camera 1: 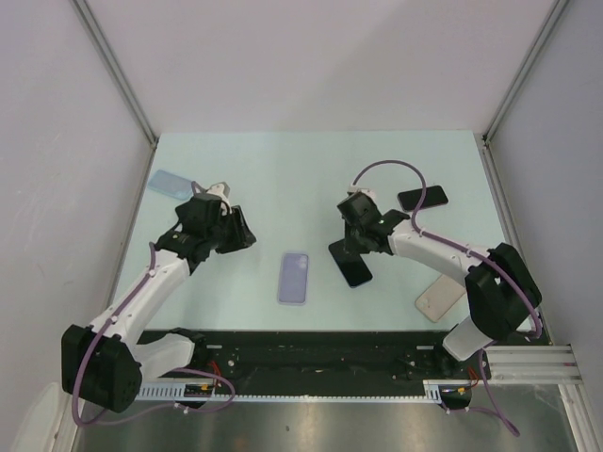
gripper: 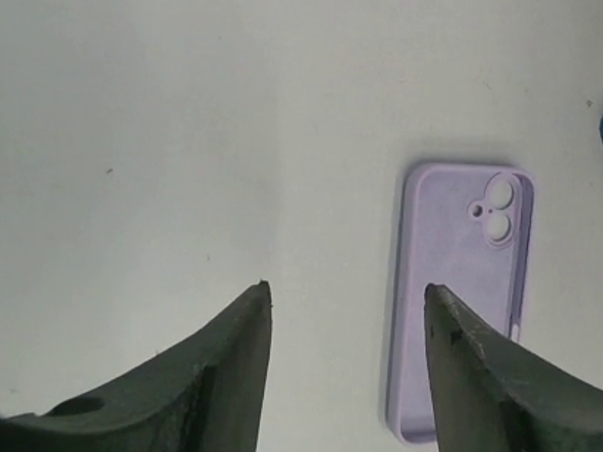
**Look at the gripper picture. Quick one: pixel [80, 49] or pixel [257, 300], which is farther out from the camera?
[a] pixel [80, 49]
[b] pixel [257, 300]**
a

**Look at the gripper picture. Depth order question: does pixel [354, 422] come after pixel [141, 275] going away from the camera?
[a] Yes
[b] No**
a

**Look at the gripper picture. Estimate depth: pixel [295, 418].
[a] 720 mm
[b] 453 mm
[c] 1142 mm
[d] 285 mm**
d

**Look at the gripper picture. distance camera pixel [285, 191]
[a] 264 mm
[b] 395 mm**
a

